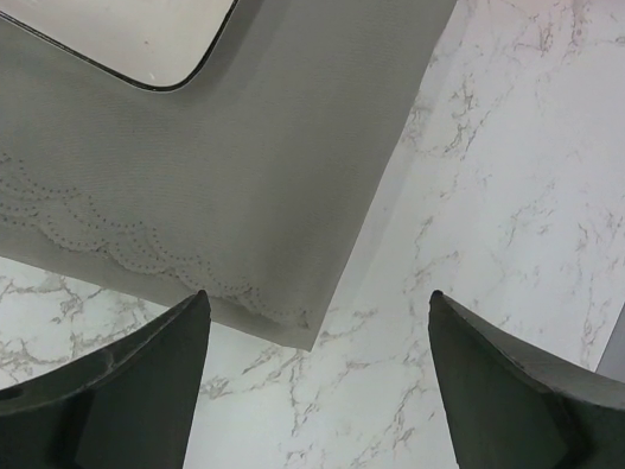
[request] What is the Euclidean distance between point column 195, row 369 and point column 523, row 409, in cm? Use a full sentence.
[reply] Measured point to point, point column 195, row 369 and point column 523, row 409 are 8.8 centimeters apart.
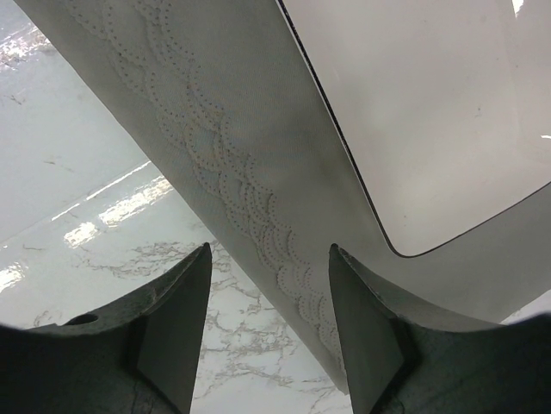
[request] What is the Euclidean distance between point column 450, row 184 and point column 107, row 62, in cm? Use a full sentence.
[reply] Measured point to point, point column 450, row 184 and point column 107, row 62 are 23.5 centimeters apart.
